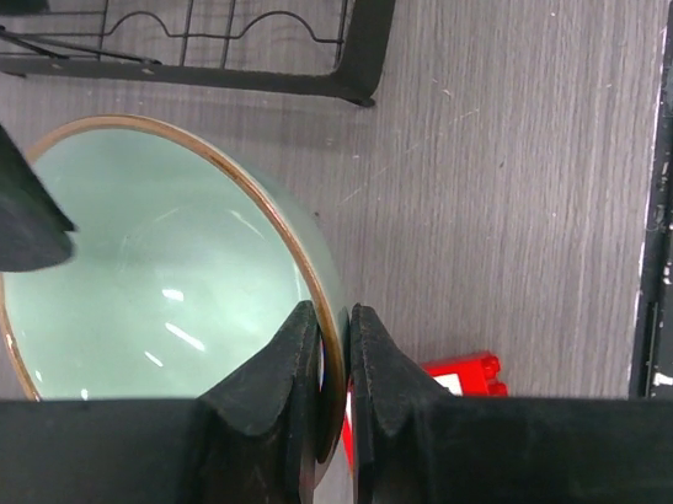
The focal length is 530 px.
Could you estimate how far the point at (318, 301) is from the camera? (Unit: m) Reply in plain English. Answer: About 0.125 metres.
Could you estimate how far the point at (426, 317) is from the camera? (Unit: m) Reply in plain English. Answer: About 0.336 metres.
Could you estimate how far the point at (672, 49) is from the camera? (Unit: m) Reply in plain English. Answer: About 0.276 metres.
Could you estimate how far the point at (644, 31) is from the camera? (Unit: m) Reply in plain English. Answer: About 0.281 metres.
